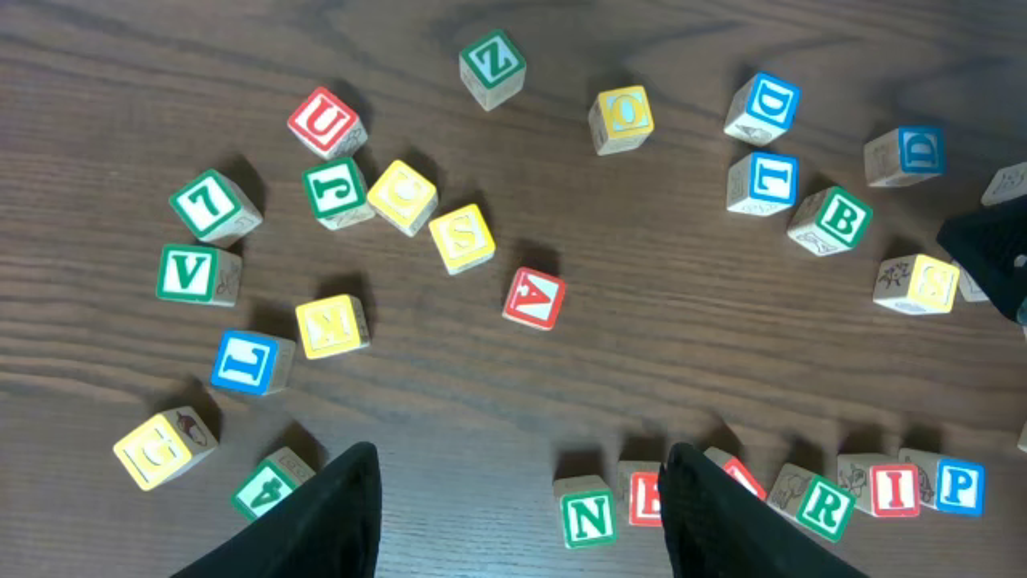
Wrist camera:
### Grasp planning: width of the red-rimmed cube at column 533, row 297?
Close to 31 mm.

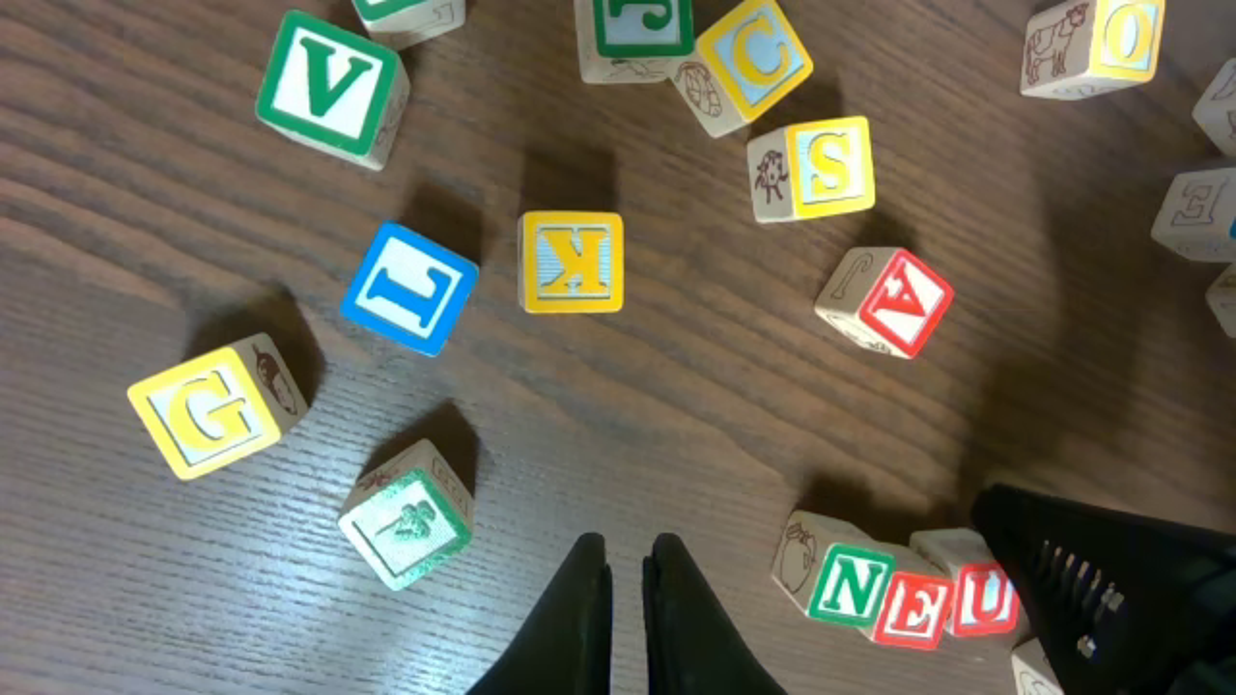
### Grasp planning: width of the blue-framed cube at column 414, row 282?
Close to 30 mm.

